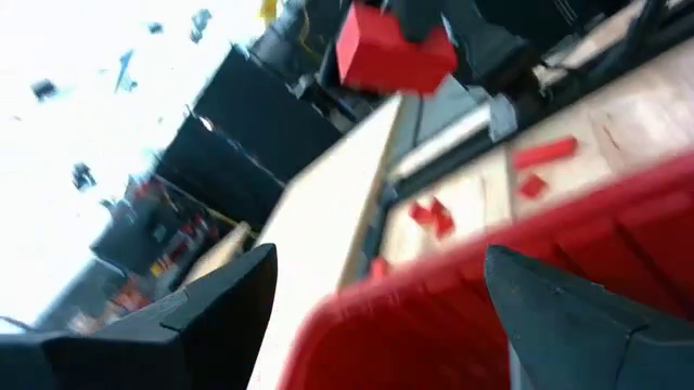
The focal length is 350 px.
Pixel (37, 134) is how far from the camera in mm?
Depth: 3407 mm.

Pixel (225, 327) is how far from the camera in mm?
Depth: 72 mm.

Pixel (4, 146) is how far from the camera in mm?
Depth: 3283 mm.

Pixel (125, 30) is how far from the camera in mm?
Depth: 3470 mm.

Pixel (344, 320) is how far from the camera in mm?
Depth: 325 mm.

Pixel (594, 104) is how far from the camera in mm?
Depth: 522 mm.

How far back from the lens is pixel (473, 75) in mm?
That's 548 mm.

